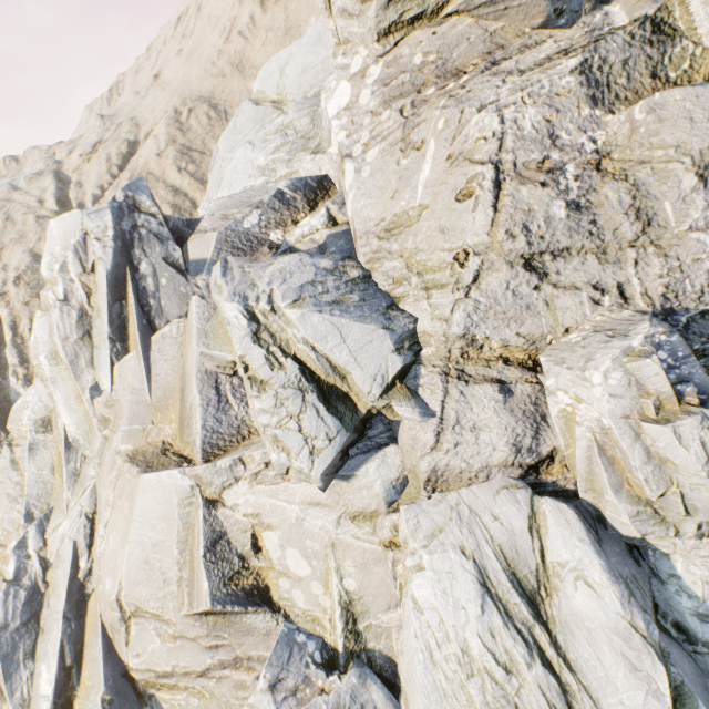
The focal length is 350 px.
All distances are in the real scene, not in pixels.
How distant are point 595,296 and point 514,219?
2.35 metres

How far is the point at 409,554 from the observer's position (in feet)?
26.2

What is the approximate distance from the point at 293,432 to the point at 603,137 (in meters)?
9.45

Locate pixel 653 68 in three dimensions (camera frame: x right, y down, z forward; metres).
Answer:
(6.19, -5.94, 7.35)

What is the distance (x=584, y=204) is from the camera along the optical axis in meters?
7.54

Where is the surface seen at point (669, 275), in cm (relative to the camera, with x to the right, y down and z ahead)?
(642, -161, 722)

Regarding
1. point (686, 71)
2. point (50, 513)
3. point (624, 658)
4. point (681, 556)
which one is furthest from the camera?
point (50, 513)

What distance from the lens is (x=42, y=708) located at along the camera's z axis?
1066 centimetres

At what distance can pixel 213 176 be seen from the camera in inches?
713

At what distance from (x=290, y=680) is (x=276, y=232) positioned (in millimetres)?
12039

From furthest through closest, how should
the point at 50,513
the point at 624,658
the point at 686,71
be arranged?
the point at 50,513 → the point at 686,71 → the point at 624,658

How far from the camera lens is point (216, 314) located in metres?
10.2

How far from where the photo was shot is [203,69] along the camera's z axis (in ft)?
99.7

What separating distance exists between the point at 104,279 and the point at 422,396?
1077cm

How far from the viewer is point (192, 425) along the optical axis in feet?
34.4

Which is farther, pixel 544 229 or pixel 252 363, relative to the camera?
pixel 252 363

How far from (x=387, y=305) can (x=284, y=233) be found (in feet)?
14.3

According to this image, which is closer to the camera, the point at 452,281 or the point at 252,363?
the point at 452,281

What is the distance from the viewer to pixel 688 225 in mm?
7043

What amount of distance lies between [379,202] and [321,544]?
908 centimetres

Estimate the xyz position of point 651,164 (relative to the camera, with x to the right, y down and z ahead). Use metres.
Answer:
(6.01, -3.84, 7.16)

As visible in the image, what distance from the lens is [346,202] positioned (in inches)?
402
